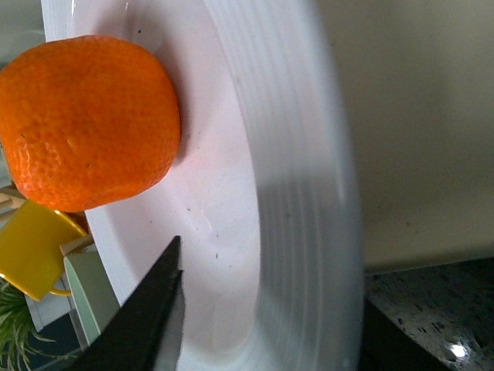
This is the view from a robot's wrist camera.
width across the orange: 6.7 cm
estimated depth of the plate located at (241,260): 15.1 cm
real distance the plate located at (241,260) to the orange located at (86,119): 7.9 cm
